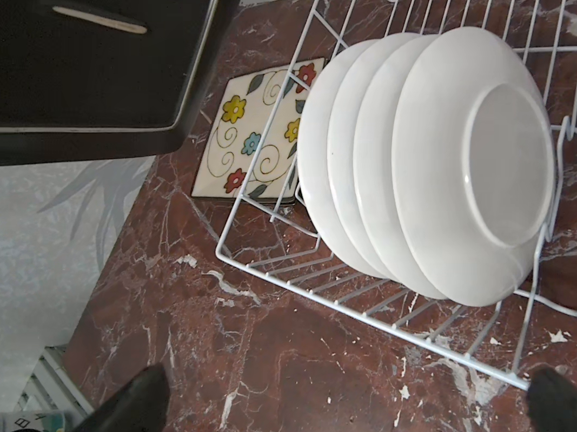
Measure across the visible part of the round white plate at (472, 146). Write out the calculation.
Physical size ~ 19.1 cm
Edge pixels: (469, 27), (476, 305)
Size in pixels = sqrt((476 - 469)**2 + (305 - 27)**2) = 278 px
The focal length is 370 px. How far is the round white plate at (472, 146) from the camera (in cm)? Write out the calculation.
Distance = focal length * physical size / size in pixels = 370 * 19.1 / 278 = 25.4 cm
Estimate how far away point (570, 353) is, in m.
0.29
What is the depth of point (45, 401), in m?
0.61
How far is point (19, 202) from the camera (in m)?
0.61
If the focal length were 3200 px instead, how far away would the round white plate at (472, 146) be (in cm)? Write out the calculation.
Distance = focal length * physical size / size in pixels = 3200 * 19.1 / 278 = 219.9 cm
